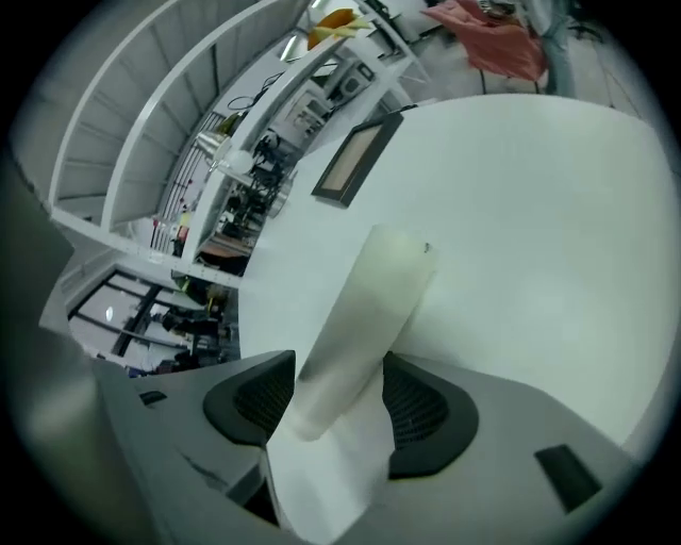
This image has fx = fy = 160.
Determine whether the spot at pixel 269,201 is positioned at a distance of less than 32 centimeters from the camera. Return JSON. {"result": false}
Need depth of the spot at pixel 289,275 from the camera. (Unit: centimetres) A rough figure will do. Return JSON. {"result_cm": 25}
Depth to the spot at pixel 429,170, please. (Unit: centimetres) A rough figure will do. Return JSON. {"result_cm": 11}
Which is nearer to the camera, would you say: the spot at pixel 282,321 or the spot at pixel 372,146? Return JSON. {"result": "spot at pixel 372,146"}
What depth does the camera see the spot at pixel 393,193 at? (Unit: centimetres) A rough figure will do. Return JSON. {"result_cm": 14}
What is the depth value of the spot at pixel 294,257? (Unit: centimetres) A rough figure will do. Return JSON. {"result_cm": 26}
